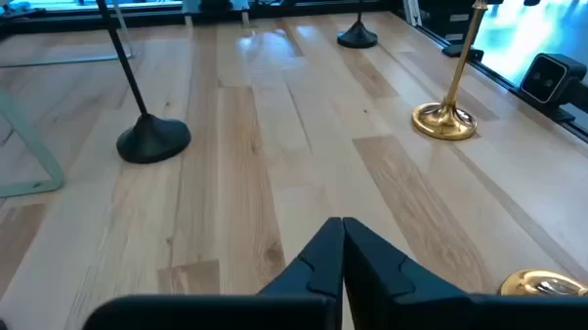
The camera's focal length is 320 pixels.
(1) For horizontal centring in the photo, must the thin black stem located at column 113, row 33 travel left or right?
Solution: Right
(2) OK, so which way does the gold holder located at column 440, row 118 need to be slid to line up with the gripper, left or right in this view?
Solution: Left
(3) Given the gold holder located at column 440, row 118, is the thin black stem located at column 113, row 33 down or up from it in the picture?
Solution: Up
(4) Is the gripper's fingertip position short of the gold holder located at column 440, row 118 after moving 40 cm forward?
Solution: No
